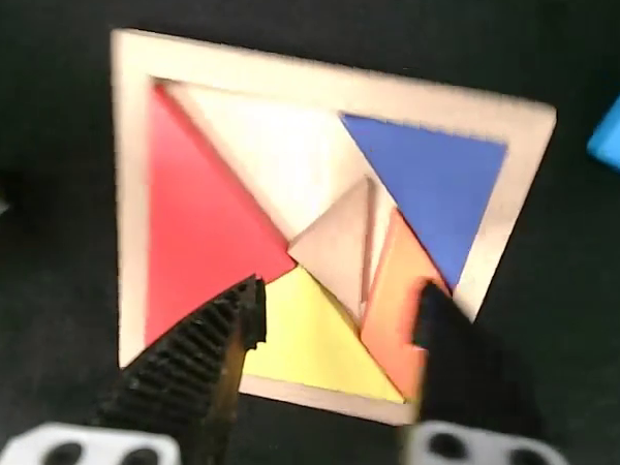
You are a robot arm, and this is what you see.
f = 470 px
Q1. please estimate depth for the surface at x=113, y=279
No need to be exact.
A1. Roughly 7 inches from the viewpoint.

Q2. please estimate depth for the surface at x=38, y=45
No need to be exact.
A2. Roughly 5 inches from the viewpoint.

Q3. please estimate depth for the surface at x=120, y=134
No need to be exact.
A3. Roughly 6 inches from the viewpoint.

Q4. please estimate depth for the surface at x=398, y=103
No need to be exact.
A4. Roughly 5 inches from the viewpoint.

Q5. please estimate depth for the surface at x=248, y=291
No need to be exact.
A5. Roughly 5 inches from the viewpoint.

Q6. please estimate depth for the surface at x=446, y=458
No need to be exact.
A6. Roughly 3 inches from the viewpoint.

